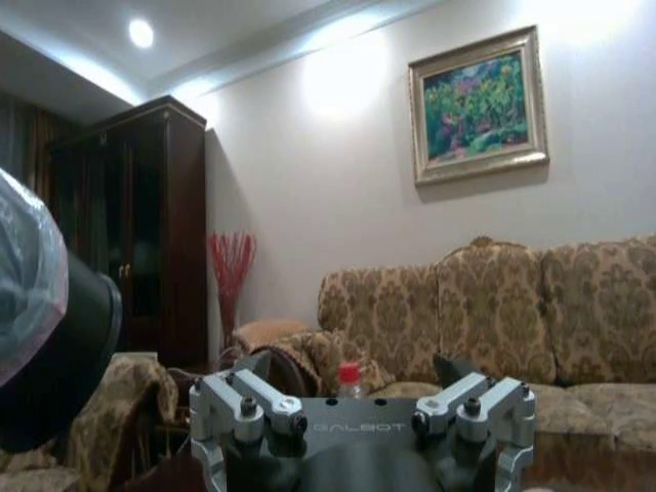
Query: So which is further, the spot at pixel 96,193 or the spot at pixel 569,439? Answer in a sentence.
Result: The spot at pixel 96,193 is more distant.
Query: ok so the spot at pixel 484,182 and the spot at pixel 127,337, which one is further away from the camera in this shot
Tell me briefly.
Result: The spot at pixel 127,337, I'd say.
Query: what depth is the spot at pixel 368,128 at
Answer in a sentence.
Result: It's about 8.1ft away.
Query: What depth would a depth sensor at the camera report for the spot at pixel 373,358? Answer in a sentence.
Result: It's 6.3ft away.
Query: depth of the spot at pixel 194,240
Tell me briefly.
Result: Roughly 9.2ft.
